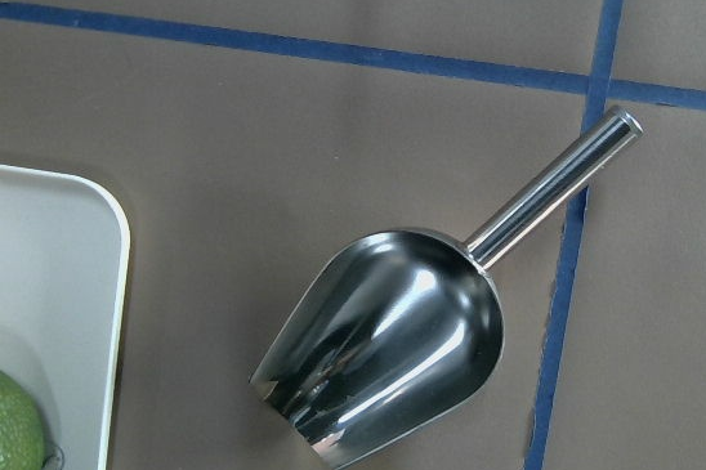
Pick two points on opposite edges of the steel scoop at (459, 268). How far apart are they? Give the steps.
True size ≈ 23.3 cm
Edges: (298, 431), (620, 108)
Size in pixels = sqrt((620 - 298)^2 + (431 - 108)^2) = 456 px
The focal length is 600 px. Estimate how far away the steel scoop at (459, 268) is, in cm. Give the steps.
Distance = focal length * true size / size in pixels = 600 * 23.3 / 456 = 30.7 cm
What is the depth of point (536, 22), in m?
0.32
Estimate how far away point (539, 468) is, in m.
0.34
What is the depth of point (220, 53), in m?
0.33
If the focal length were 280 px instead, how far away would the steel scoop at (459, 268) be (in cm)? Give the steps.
Distance = focal length * true size / size in pixels = 280 * 23.3 / 456 = 14.3 cm
